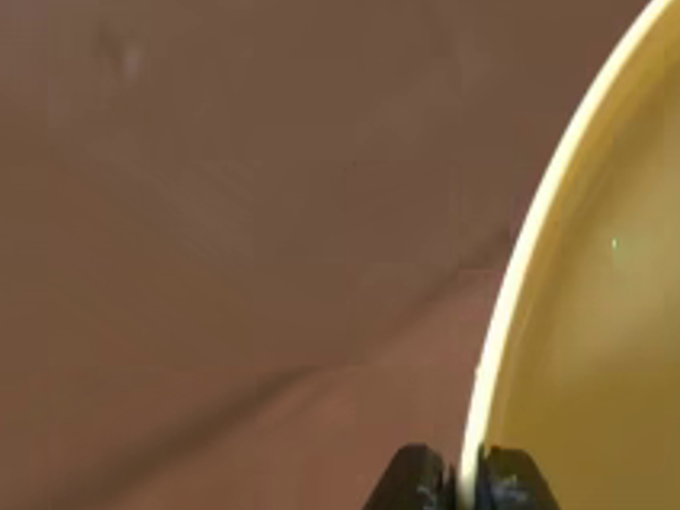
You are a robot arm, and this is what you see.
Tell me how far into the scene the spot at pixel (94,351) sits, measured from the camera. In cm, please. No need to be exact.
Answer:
56 cm
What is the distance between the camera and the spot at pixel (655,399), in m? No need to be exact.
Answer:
0.12 m
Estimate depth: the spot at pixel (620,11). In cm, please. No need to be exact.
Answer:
45 cm
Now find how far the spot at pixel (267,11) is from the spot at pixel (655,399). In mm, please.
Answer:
331 mm
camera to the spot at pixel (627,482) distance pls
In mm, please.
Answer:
118 mm
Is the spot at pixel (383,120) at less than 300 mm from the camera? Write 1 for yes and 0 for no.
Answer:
0
